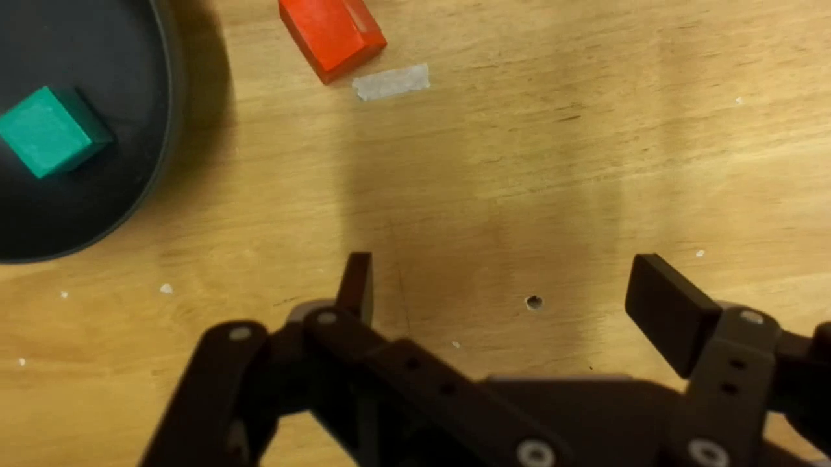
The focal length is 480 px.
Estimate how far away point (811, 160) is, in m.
0.28
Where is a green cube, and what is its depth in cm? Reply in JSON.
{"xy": [49, 133], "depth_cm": 24.7}
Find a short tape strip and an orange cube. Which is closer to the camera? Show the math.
Short tape strip: at (392, 82), depth ~ 27.0 cm
Orange cube: at (334, 33), depth ~ 23.5 cm
Comparison: 23.5 < 27.0
Closer: orange cube
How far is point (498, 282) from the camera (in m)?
0.30
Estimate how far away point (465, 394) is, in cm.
8.2
